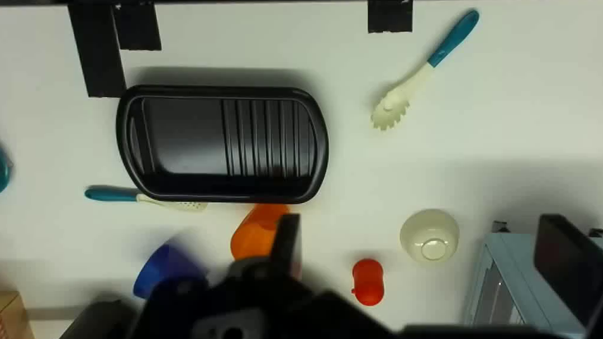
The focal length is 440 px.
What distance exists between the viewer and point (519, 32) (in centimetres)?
47.5

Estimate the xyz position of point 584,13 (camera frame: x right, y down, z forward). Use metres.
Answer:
(0.312, -0.172, 0.461)

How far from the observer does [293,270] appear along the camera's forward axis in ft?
0.420

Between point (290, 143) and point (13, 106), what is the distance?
0.346 metres

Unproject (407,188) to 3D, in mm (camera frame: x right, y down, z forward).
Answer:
(142, 26, 575)

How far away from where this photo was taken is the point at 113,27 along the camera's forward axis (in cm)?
51.9

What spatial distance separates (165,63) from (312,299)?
19.19 inches

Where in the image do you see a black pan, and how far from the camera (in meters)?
[195,137], 0.567 meters

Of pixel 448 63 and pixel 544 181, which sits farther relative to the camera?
pixel 544 181

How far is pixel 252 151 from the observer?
568 millimetres

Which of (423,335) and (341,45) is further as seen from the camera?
(341,45)

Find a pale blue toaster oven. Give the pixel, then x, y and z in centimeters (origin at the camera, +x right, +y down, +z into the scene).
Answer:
(520, 281), at (24.8, 12.8, 47.8)

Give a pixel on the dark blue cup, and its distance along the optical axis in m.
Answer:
(166, 268), 0.610 m

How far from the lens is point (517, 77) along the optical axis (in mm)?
497

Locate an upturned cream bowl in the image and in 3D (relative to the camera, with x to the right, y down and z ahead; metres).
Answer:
(430, 234), at (0.170, 0.086, 0.564)

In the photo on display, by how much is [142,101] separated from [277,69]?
168mm

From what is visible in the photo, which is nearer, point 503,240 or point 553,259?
point 553,259

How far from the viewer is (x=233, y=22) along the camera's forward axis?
0.502 meters

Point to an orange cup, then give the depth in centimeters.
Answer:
(254, 234), 53.3 centimeters

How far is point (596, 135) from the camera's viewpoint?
0.518m

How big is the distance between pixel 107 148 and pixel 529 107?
53.5 centimetres

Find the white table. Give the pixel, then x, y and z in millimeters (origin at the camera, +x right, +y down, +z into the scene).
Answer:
[545, 106], at (294, -77, 508)

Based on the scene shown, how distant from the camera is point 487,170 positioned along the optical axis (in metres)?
0.552
